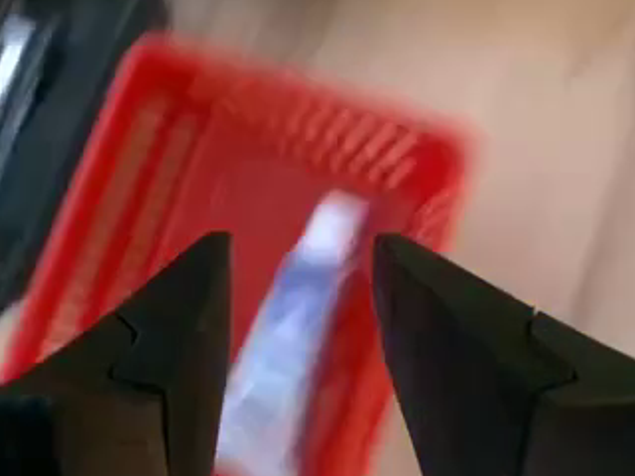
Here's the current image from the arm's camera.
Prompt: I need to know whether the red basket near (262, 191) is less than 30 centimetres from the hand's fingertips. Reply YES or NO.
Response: YES.

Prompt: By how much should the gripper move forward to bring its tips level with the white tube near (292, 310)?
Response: About 93 millimetres along the axis.

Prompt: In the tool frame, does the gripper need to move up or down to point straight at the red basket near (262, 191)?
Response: It's down in the gripper's frame.

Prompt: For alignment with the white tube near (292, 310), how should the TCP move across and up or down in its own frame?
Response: Move 5 millimetres to the right and 70 millimetres down.

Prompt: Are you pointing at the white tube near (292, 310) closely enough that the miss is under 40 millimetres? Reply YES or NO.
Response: NO.

